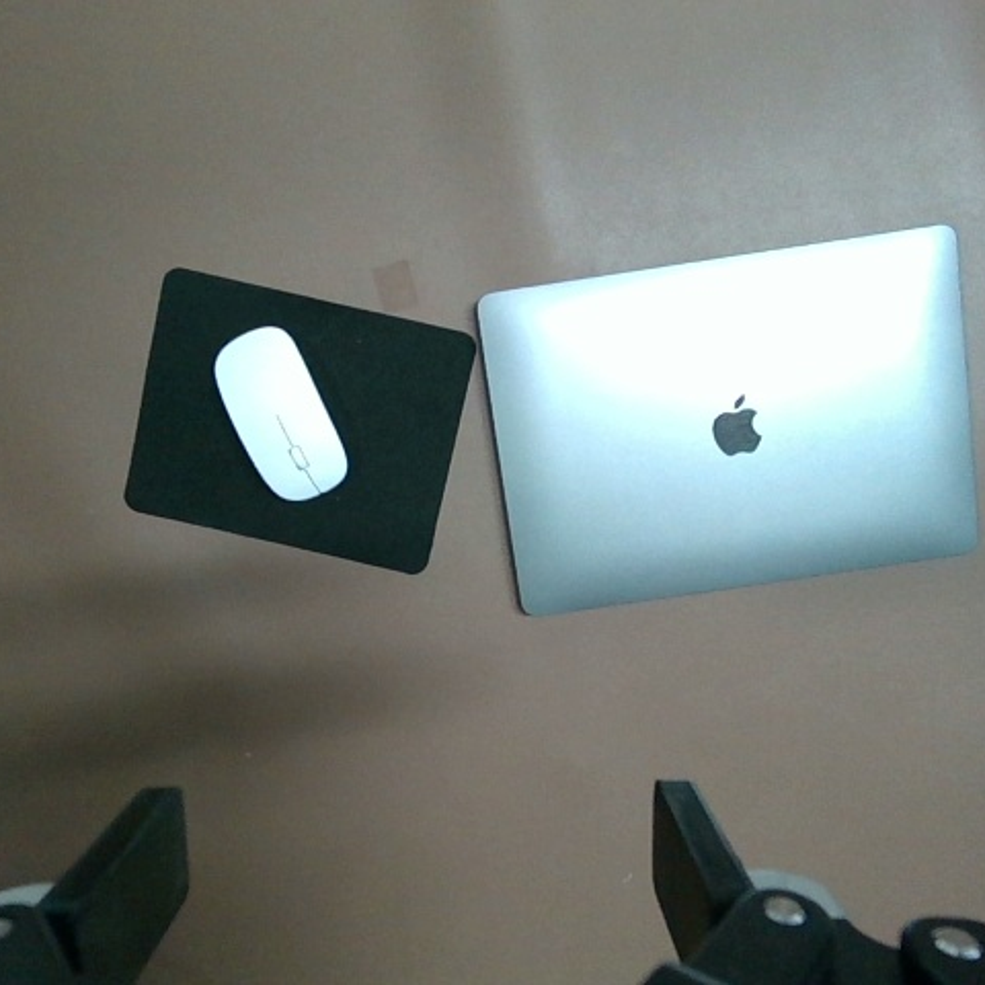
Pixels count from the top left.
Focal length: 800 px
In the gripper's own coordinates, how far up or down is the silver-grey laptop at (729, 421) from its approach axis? The gripper should go 83 millimeters up.
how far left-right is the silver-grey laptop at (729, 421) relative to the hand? Roughly 173 millimeters right.
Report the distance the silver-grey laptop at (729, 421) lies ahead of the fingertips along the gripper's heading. The silver-grey laptop at (729, 421) is 353 millimeters ahead.
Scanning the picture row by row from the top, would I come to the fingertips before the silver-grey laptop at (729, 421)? No.
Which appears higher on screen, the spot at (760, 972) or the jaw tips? The jaw tips are higher in the camera image.
